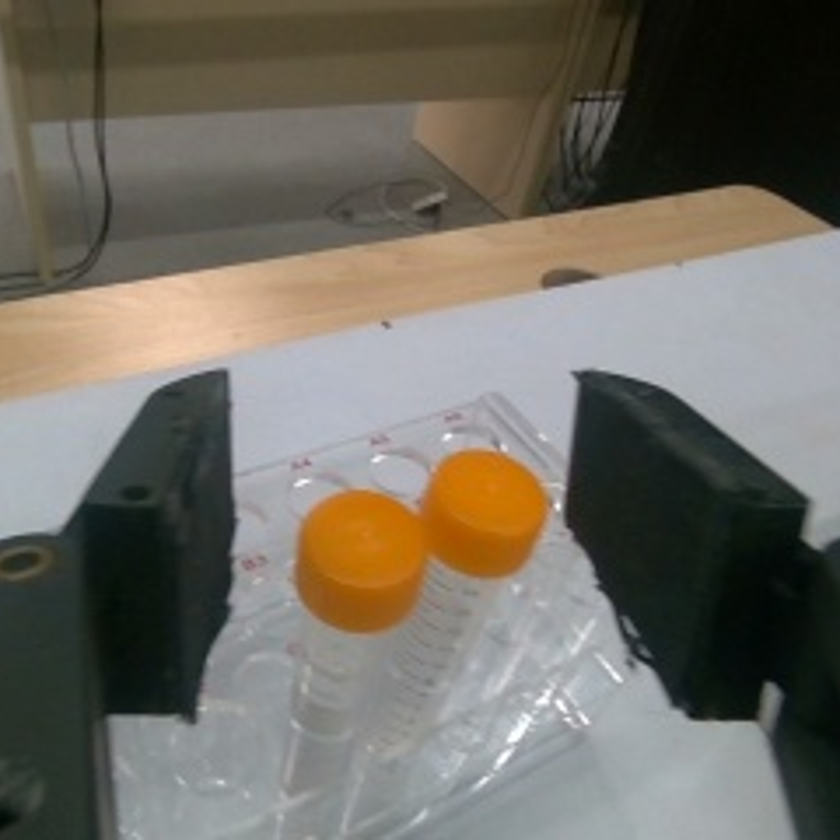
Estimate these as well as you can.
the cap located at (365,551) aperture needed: 1.9 centimeters
